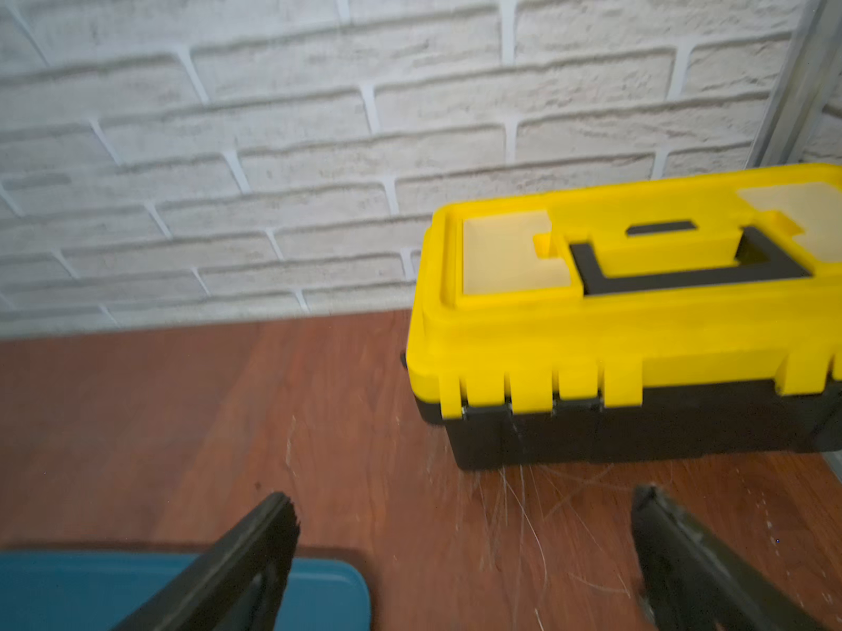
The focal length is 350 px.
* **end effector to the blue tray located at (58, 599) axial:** 9 centimetres
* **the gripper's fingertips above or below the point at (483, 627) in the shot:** above
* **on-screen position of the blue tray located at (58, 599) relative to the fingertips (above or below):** below
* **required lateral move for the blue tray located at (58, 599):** left
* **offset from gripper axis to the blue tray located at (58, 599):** 33 centimetres to the left, then 23 centimetres down
